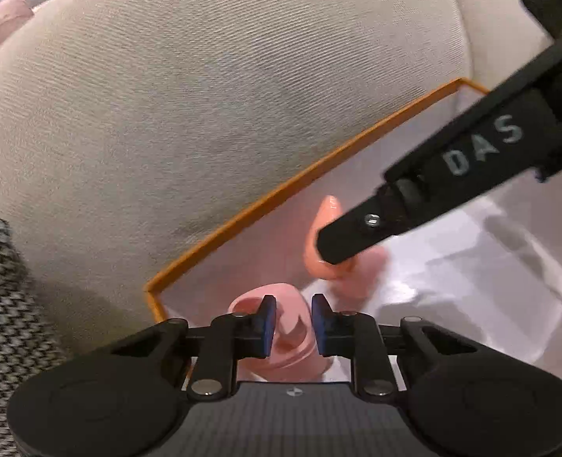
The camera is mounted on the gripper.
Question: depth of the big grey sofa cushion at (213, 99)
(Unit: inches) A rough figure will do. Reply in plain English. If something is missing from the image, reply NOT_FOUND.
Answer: About 7 in.

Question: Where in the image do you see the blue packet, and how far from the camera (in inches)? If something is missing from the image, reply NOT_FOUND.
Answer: NOT_FOUND

